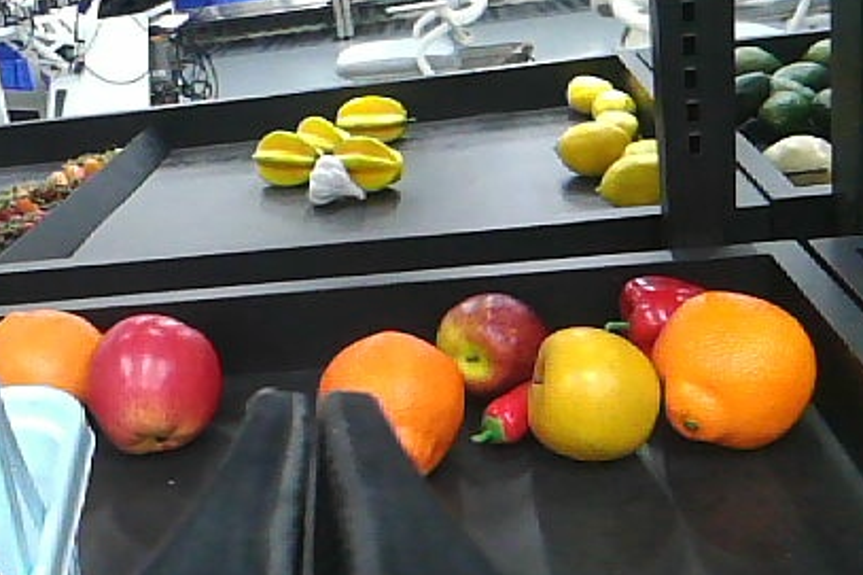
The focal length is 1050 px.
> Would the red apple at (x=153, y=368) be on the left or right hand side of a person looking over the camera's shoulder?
left
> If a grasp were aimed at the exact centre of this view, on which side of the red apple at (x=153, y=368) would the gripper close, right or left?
right
